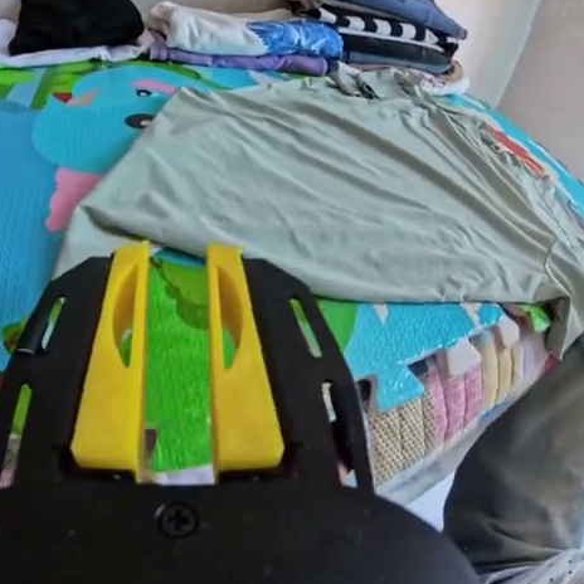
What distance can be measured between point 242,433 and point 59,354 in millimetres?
45

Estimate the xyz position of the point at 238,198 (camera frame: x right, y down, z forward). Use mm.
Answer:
(-63, -114, 420)

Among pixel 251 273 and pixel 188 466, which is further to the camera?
pixel 188 466

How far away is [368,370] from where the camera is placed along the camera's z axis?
0.34 m

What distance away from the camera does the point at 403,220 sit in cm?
49.1

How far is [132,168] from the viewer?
1.290ft

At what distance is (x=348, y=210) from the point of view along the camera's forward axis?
1.547ft

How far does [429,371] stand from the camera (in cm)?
36.2

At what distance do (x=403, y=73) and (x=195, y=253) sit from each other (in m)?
1.00

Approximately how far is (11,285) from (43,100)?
0.42 m

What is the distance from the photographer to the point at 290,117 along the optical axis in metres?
0.60

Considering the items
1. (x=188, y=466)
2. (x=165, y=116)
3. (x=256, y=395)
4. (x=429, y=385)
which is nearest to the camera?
(x=256, y=395)

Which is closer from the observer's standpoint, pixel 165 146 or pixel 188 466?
pixel 188 466

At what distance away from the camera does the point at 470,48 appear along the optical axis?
1.58m

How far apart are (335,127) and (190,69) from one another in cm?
36.6

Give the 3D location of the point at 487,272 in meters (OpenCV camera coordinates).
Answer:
(0.272, -0.019, 0.469)

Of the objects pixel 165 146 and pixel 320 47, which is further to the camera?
pixel 320 47

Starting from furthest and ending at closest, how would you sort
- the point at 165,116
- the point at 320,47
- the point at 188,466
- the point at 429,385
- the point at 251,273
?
the point at 320,47
the point at 165,116
the point at 429,385
the point at 188,466
the point at 251,273

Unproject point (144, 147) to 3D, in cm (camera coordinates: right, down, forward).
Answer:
(-19.5, -19.5, 42.5)

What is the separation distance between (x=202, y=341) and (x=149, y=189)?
0.673ft

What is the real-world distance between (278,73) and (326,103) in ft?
0.68

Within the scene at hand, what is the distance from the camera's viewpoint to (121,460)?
5.9 centimetres

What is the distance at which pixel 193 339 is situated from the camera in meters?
0.29
